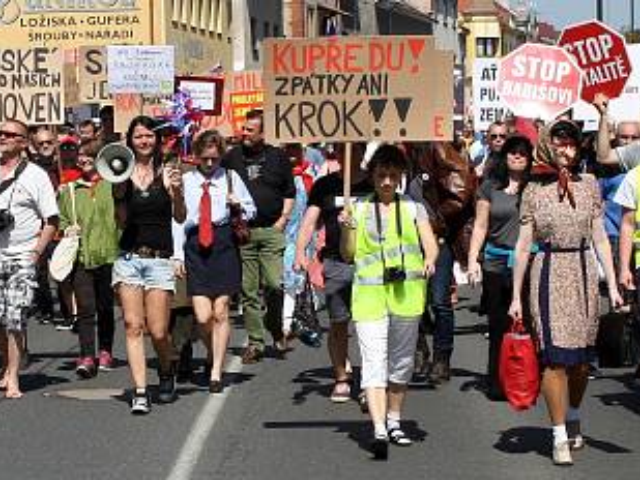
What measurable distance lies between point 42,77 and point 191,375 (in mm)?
8540

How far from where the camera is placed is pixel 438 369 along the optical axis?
14.5 metres

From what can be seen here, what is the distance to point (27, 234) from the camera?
1424 cm

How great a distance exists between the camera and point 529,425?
12531 millimetres

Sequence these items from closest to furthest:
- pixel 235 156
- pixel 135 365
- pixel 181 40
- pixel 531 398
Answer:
pixel 531 398
pixel 135 365
pixel 235 156
pixel 181 40

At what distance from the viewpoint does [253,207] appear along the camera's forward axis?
1465cm

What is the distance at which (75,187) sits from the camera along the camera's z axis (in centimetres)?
1531

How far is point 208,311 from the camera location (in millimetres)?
14051

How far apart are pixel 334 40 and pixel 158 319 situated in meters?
1.91

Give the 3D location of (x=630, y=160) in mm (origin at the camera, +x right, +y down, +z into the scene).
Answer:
(1906, -489, 14920)

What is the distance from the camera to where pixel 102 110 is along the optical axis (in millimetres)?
29474

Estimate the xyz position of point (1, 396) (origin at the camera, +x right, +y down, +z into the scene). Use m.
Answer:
(-1.87, 0.92, 14.14)

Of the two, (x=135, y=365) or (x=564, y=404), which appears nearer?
(x=564, y=404)

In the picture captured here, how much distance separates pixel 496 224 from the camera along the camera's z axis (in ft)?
44.8

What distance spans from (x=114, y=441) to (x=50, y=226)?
104 inches

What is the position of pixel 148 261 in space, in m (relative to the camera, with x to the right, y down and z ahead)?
(-0.98, 0.12, 13.81)

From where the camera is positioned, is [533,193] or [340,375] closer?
[533,193]

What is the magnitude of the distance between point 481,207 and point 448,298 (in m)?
2.23

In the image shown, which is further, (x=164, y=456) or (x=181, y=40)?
(x=181, y=40)

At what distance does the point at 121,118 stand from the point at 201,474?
2047 cm

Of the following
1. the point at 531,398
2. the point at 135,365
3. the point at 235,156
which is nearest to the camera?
the point at 531,398

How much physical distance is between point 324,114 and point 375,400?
2903 mm

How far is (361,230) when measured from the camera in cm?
1182
